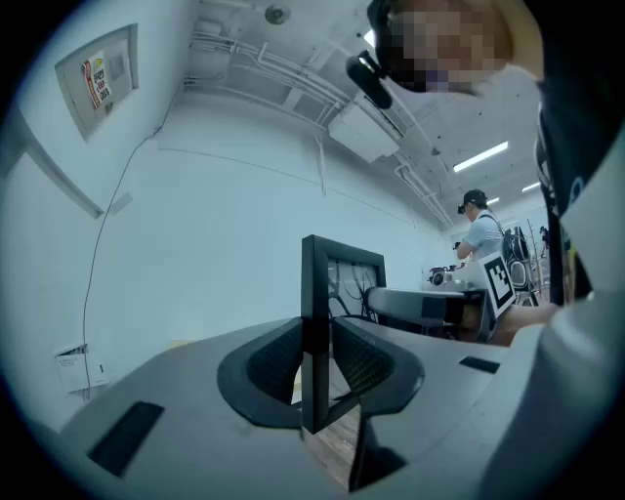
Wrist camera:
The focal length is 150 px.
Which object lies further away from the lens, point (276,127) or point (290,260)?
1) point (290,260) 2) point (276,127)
2

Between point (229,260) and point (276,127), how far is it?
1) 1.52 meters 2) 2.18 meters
1

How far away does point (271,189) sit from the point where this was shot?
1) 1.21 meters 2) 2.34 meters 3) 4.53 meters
1

